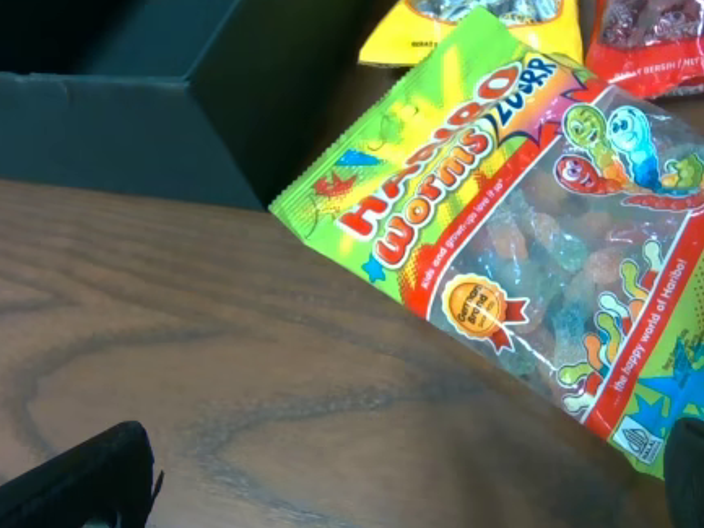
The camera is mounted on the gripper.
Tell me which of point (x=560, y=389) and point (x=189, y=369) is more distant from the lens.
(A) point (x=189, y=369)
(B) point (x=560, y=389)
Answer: A
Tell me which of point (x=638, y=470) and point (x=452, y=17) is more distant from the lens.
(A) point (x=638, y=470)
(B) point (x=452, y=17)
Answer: B
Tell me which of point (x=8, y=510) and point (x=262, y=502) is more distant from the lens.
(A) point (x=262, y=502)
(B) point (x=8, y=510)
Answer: A
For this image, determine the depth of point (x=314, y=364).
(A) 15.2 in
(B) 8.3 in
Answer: B
